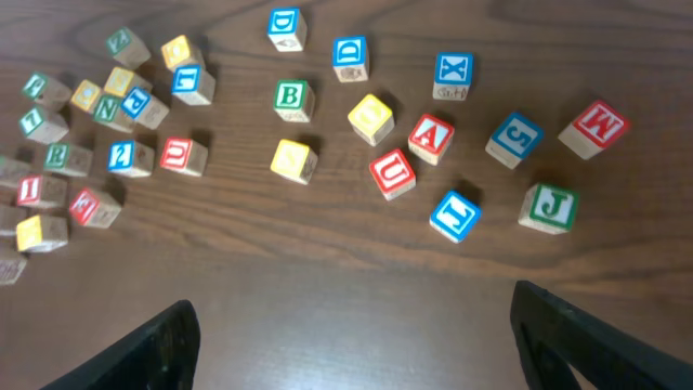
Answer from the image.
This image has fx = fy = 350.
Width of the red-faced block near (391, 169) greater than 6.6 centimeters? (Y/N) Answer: N.
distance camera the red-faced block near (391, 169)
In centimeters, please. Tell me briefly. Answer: It's 29.8 centimeters away.
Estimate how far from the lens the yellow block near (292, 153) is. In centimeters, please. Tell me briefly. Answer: The camera is 32.1 centimeters from the yellow block near (292, 153).
